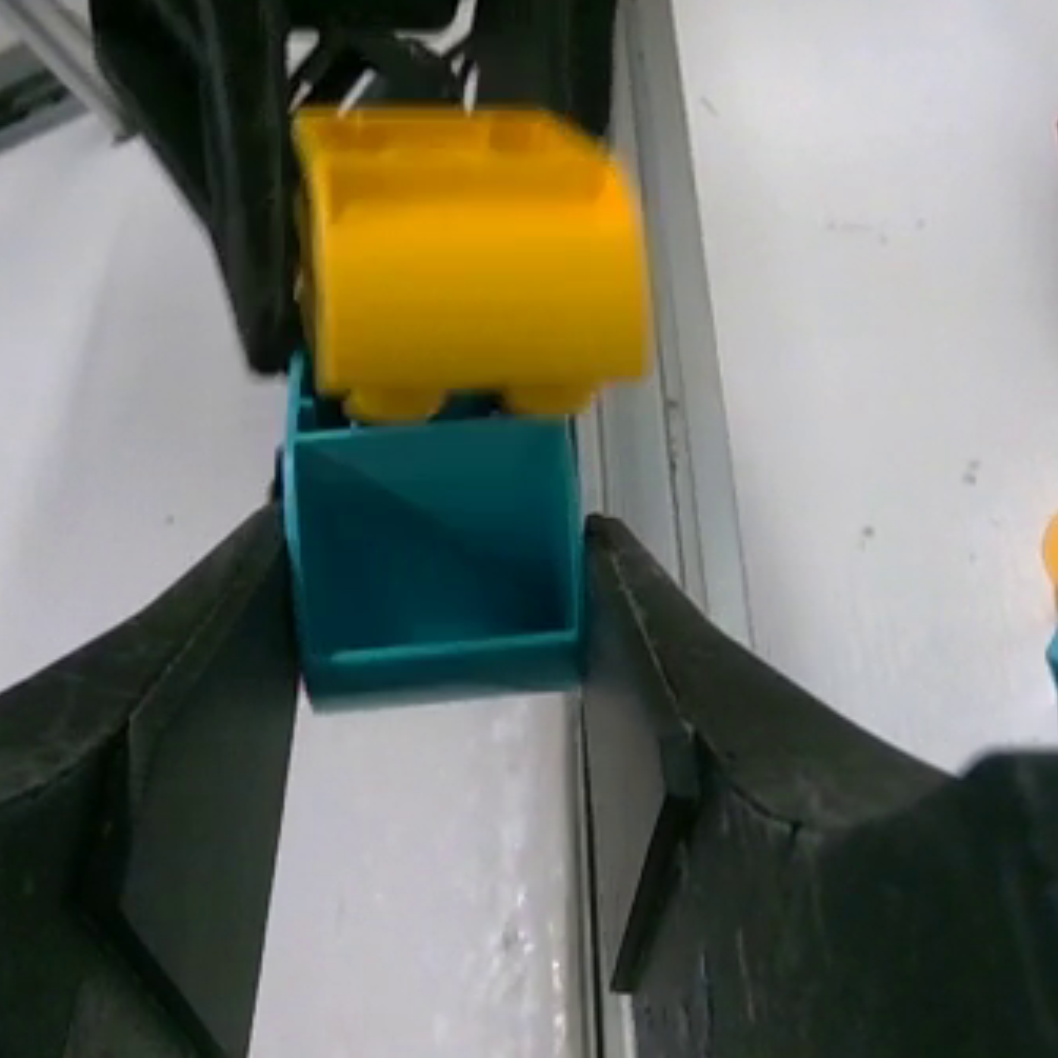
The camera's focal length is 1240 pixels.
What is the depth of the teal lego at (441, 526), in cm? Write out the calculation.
Real span ≈ 3.3 cm
Opposite edges: (284, 535), (583, 518)
Span in the image = sqrt((583 - 284)^2 + (535 - 518)^2) = 299 px
Depth = focal length * real span / span in the image = 1240 * 3.3 / 299 = 13.7 cm
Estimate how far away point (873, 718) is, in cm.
39.2
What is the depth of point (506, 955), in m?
0.40
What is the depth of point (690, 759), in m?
0.08
